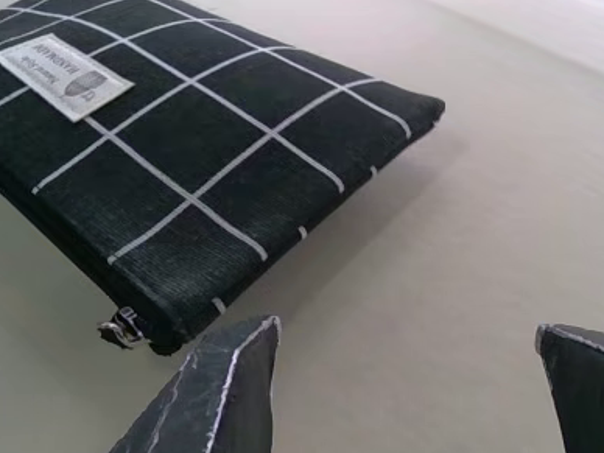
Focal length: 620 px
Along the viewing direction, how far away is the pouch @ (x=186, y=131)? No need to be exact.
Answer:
About 20 centimetres
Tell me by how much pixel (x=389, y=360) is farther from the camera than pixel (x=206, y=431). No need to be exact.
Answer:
About 11 centimetres
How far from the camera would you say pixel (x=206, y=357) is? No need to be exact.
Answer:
About 8 centimetres
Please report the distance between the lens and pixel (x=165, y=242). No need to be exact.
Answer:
About 17 centimetres
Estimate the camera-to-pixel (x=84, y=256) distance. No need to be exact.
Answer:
About 18 centimetres
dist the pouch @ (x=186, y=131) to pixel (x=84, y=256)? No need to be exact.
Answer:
About 5 centimetres
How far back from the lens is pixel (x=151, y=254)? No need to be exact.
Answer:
About 17 centimetres
